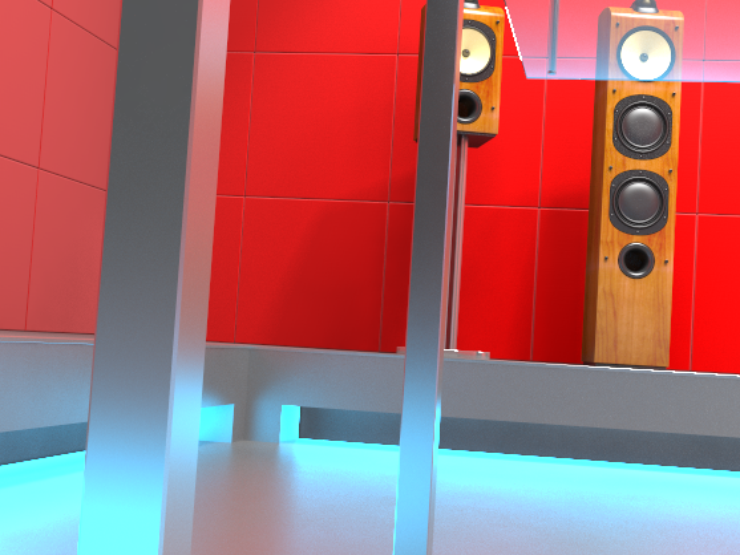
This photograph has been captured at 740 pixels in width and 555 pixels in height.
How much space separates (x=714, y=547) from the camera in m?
1.77

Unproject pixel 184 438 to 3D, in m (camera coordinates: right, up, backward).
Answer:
(-0.05, -0.05, -0.34)

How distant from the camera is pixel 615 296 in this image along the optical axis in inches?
126

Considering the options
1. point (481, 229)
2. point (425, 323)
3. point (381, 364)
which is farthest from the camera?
point (481, 229)

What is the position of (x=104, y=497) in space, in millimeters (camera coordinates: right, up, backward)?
(-74, -61, -330)

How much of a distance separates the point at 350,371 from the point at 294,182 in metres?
1.07

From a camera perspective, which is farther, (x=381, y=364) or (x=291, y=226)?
(x=291, y=226)

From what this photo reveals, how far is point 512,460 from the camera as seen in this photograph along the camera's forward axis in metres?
3.03

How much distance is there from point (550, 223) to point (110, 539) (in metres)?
3.55

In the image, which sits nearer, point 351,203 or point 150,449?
point 150,449

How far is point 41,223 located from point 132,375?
11.4 ft

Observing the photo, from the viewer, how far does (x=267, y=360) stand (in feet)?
10.3

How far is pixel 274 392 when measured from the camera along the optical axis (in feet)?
10.3

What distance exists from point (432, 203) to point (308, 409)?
8.25 ft

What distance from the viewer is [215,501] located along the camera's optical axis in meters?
1.96

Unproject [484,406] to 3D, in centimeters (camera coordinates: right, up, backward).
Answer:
(29, -33, -302)

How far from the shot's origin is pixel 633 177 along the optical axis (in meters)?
3.22

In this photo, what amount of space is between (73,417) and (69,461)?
0.31 metres

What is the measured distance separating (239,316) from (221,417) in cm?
97

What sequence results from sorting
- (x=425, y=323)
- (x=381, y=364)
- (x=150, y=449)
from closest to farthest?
(x=150, y=449) < (x=425, y=323) < (x=381, y=364)

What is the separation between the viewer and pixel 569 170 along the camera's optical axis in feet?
12.5

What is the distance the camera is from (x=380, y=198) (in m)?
3.92

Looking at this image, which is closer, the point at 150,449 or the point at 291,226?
the point at 150,449
